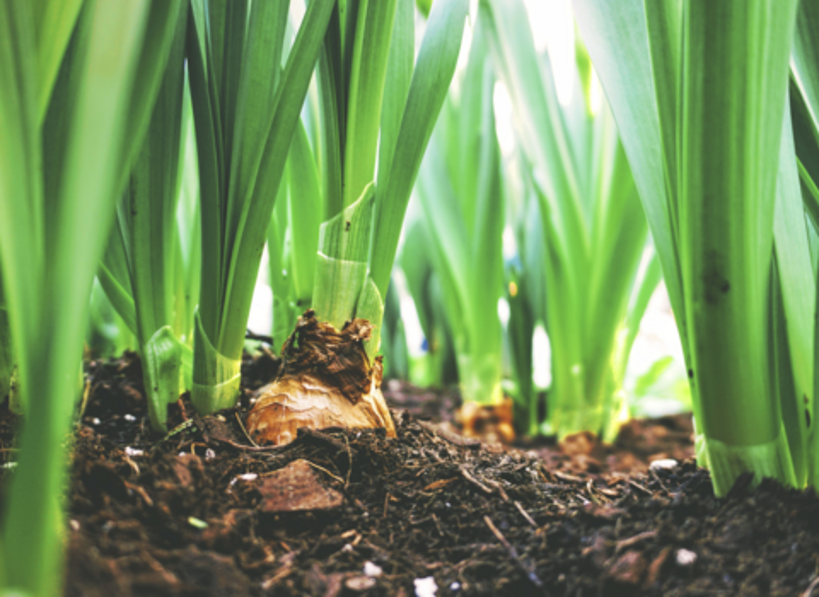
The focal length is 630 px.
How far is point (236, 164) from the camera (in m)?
0.189
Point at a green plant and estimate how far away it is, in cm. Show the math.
Position in the image: (154, 243)
Edge pixels: (154, 427), (181, 17)
Size in pixels = sqrt((181 - 154)**2 + (427 - 17)**2) = 411 px
Actual size ~ 12.2 cm
Depth = focal length * actual size / size in pixels = 630 * 12.2 / 411 = 18.7 cm
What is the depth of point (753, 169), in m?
0.141
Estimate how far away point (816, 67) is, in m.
0.168
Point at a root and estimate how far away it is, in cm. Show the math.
Position in the image: (321, 384)
Edge pixels: (248, 432), (379, 357)
Size in pixels = sqrt((379 - 248)**2 + (432 - 357)**2) = 151 px
Actual size ~ 4.5 cm
Depth = focal length * actual size / size in pixels = 630 * 4.5 / 151 = 18.8 cm
